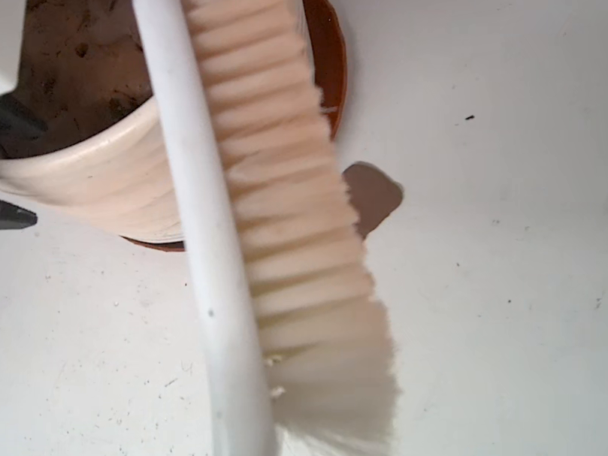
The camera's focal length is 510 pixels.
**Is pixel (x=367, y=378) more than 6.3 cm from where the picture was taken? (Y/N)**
Y

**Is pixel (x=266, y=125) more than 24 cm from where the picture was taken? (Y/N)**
N

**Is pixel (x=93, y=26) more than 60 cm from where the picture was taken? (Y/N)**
N

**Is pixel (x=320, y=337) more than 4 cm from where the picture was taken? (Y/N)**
Y

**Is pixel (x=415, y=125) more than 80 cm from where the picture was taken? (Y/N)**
N

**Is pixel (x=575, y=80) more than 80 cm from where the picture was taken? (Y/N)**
N

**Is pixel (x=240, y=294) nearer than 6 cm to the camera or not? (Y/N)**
N

